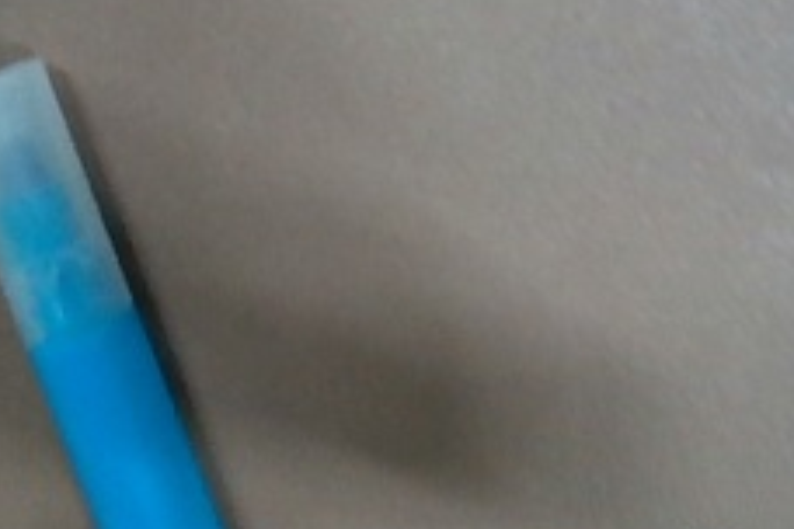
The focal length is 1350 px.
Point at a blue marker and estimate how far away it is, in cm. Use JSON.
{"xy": [141, 478], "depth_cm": 17.3}
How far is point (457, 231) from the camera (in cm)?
17.9
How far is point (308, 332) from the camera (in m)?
0.181
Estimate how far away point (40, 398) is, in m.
0.182
